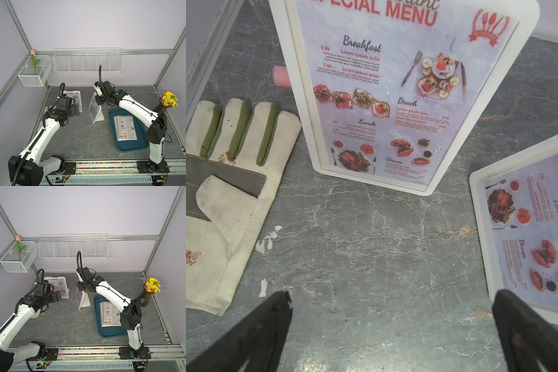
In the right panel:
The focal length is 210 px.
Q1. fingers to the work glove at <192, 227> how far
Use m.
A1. It measures 0.300 meters.

